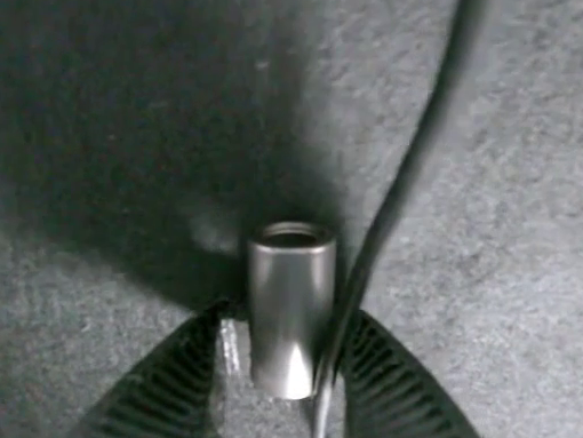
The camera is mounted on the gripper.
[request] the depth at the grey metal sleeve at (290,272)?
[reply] 10.4 centimetres
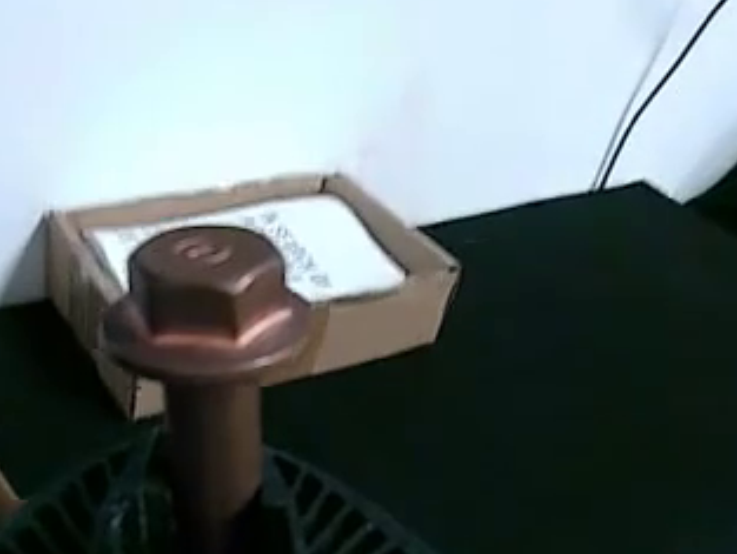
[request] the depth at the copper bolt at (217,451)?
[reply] 11.4 centimetres
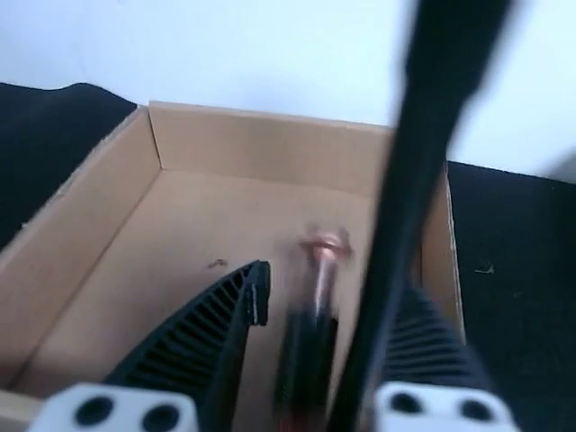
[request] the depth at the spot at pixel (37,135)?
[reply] 23.7 centimetres
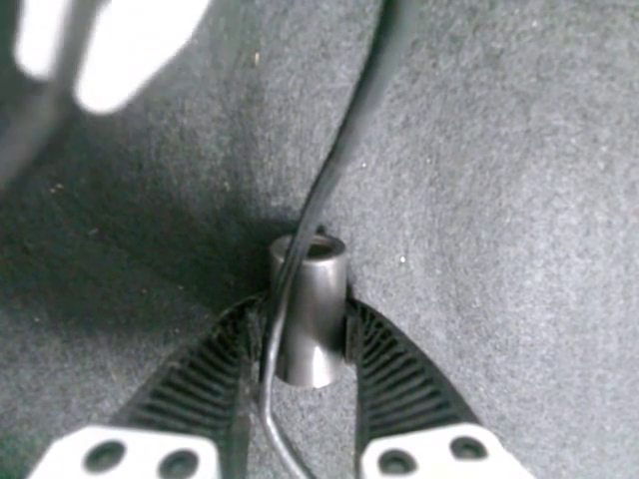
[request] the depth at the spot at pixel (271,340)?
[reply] 10.8 centimetres
